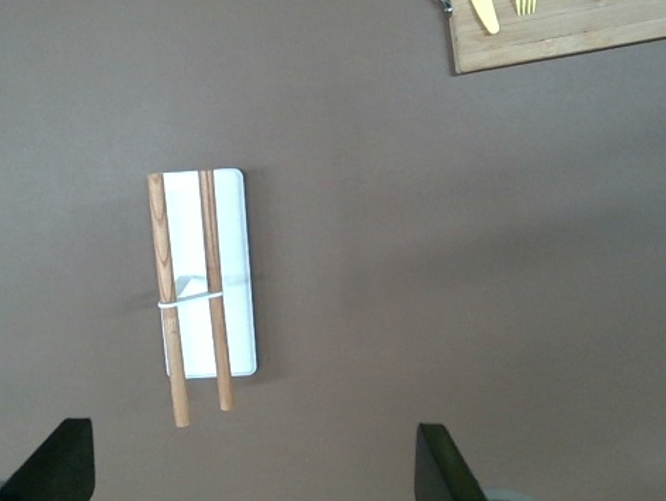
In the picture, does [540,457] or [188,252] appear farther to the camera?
[540,457]

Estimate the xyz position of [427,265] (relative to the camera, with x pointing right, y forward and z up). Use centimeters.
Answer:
(10.8, 64.2, -1.7)

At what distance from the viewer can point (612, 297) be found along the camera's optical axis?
666mm

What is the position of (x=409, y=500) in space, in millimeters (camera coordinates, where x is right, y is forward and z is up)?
(93, 683, -307)

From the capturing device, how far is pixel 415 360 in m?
0.658

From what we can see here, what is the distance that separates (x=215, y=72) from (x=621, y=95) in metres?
0.452

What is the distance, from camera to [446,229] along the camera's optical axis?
63.8 centimetres

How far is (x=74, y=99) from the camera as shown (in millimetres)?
581

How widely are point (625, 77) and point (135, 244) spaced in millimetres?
580

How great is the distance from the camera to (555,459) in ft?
2.267

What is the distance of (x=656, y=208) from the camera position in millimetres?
655

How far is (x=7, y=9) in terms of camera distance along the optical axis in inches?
22.09

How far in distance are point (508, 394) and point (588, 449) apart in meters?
0.126

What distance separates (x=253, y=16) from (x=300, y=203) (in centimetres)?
20.9

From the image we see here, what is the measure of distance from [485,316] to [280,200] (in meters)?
0.275

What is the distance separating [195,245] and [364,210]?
0.637 ft

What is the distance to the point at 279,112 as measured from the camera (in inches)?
23.72

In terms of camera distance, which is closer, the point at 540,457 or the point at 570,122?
the point at 570,122

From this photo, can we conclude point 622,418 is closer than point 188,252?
No

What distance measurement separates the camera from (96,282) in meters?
0.612

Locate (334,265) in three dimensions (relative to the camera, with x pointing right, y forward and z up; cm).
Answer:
(0.1, 63.3, -1.7)
